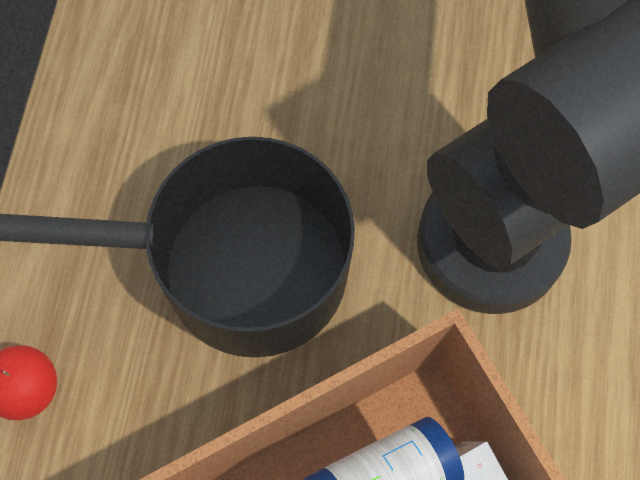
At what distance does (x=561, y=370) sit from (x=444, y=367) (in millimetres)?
105

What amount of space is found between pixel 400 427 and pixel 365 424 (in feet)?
0.098

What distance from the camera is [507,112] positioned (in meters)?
0.569

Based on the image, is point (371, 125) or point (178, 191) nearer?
point (178, 191)

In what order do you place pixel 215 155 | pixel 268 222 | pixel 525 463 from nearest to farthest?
pixel 525 463 → pixel 215 155 → pixel 268 222

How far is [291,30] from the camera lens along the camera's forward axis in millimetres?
951

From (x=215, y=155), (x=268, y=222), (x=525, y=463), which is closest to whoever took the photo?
(x=525, y=463)

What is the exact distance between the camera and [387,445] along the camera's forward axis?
2.197 feet

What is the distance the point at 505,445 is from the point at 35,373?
38.2cm

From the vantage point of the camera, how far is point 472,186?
26.75 inches

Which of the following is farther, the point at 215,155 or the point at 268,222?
the point at 268,222

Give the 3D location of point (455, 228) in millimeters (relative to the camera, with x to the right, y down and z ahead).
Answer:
(108, -9, 758)

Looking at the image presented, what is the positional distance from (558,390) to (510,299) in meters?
0.090

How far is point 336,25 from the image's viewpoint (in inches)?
37.54

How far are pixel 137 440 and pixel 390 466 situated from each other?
0.253 meters

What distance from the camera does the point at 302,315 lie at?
2.452 feet

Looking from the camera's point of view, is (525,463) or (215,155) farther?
(215,155)

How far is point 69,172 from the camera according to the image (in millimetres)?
894

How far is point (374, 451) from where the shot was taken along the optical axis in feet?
2.188

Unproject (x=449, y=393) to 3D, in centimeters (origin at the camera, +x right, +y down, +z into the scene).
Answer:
(11.1, 13.2, 81.9)

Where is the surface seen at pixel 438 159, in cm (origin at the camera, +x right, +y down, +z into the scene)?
(8.8, -6.0, 70.7)

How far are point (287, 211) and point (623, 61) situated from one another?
408 millimetres

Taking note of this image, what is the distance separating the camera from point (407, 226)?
2.877 feet
